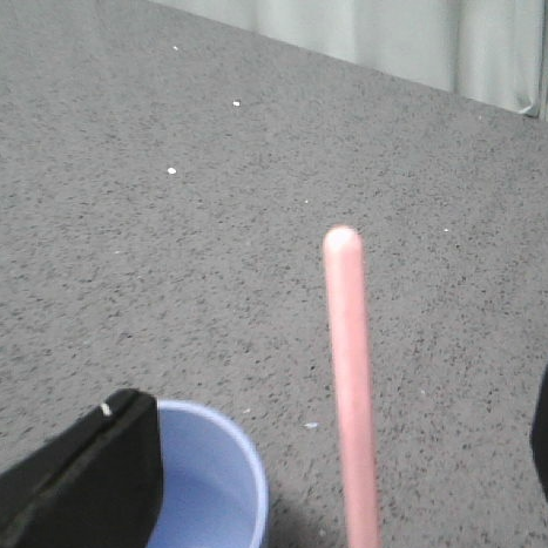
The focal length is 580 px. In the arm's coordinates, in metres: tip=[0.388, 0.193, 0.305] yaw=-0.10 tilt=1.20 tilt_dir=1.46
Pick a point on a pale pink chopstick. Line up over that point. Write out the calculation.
Pale pink chopstick: at (342, 245)
Spot straight below the gripper: (344, 514)
Offset right in the picture ≈ -0.001 m
Offset up in the picture ≈ 0.027 m
Picture right, in the arm's axes = (cos(yaw), sin(yaw)) = (cos(-0.10), sin(-0.10)) = (0.995, -0.100)
Picture up, in the arm's axes = (-sin(yaw), cos(yaw)) = (0.100, 0.995)
Move = offset right × picture right + offset up × picture up = -0.001 × (0.995, -0.100) + 0.027 × (0.100, 0.995) = (0.002, 0.027) m
New position = tip + move = (0.388, 0.193) + (0.002, 0.027) = (0.390, 0.220) m
Distance to move = √(0.002² + 0.027²) = 0.027 m
Lined up before the move (within 0.02 m)? 0.027 ≥ 0.02, so no
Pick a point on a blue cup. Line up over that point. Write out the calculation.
Blue cup: at (214, 509)
Spot straight below the gripper: (344, 514)
Offset right in the picture ≈ -0.052 m
Offset up in the picture ≈ 0.048 m
Picture right, in the arm's axes = (cos(yaw), sin(yaw)) = (cos(-0.10), sin(-0.10)) = (0.995, -0.100)
Picture up, in the arm's axes = (-sin(yaw), cos(yaw)) = (0.100, 0.995)
Move = offset right × picture right + offset up × picture up = -0.052 × (0.995, -0.100) + 0.048 × (0.100, 0.995) = (-0.047, 0.053) m
New position = tip + move = (0.388, 0.193) + (-0.047, 0.053) = (0.341, 0.246) m
Distance to move = √((-0.047)² + 0.053²) = 0.071 m
Lined up before the move (within 0.02 m)? 0.071 ≥ 0.02, so no
